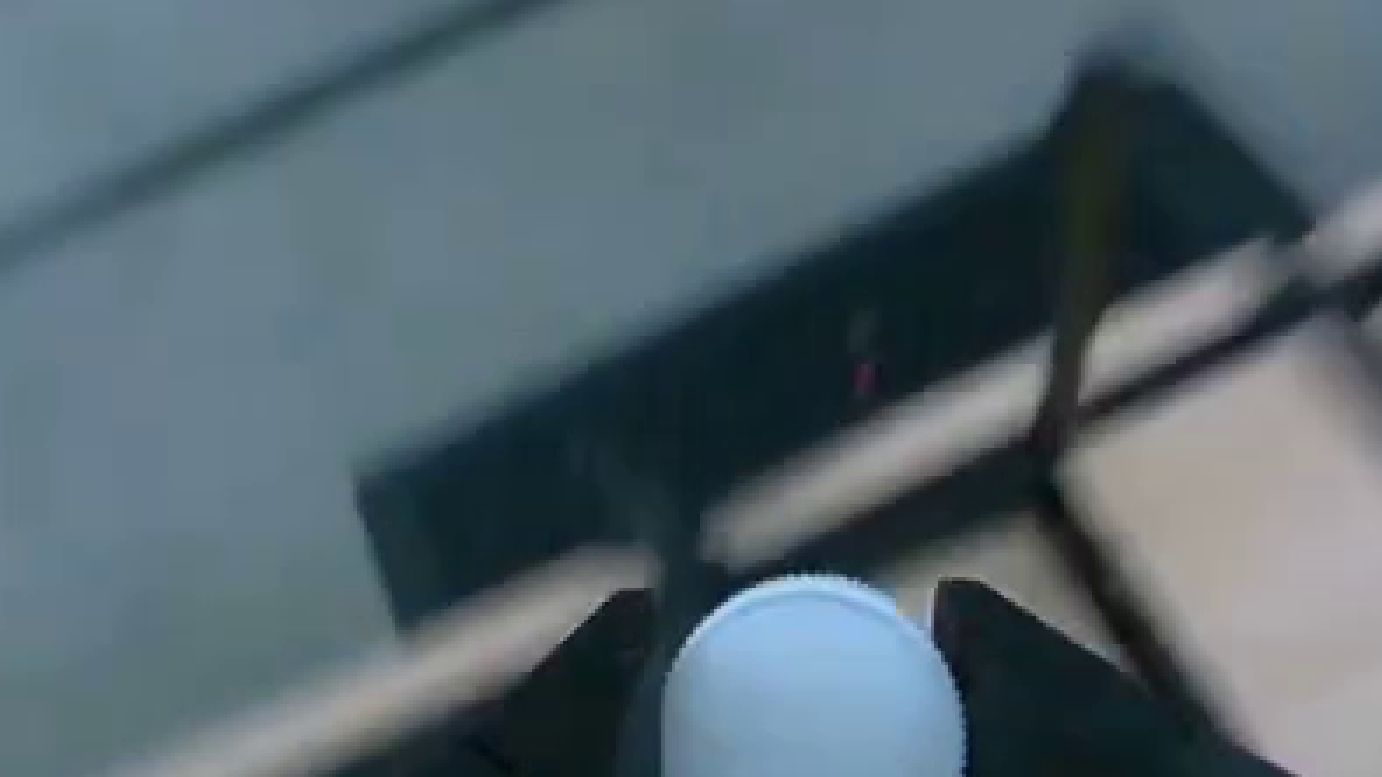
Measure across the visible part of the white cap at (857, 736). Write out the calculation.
Real span ~ 2.4 cm
Edge pixels: (666, 736), (963, 736)
Span in pixels = 963 - 666 = 297 px
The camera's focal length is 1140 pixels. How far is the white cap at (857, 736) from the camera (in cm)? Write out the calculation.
Depth = focal length * real span / span in pixels = 1140 * 2.4 / 297 = 9.2 cm
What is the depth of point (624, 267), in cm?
140.3
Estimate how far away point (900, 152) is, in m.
1.392
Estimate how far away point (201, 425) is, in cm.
143.3
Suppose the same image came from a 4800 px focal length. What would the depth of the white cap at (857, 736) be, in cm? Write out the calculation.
Depth = focal length * real span / span in pixels = 4800 * 2.4 / 297 = 38.8 cm
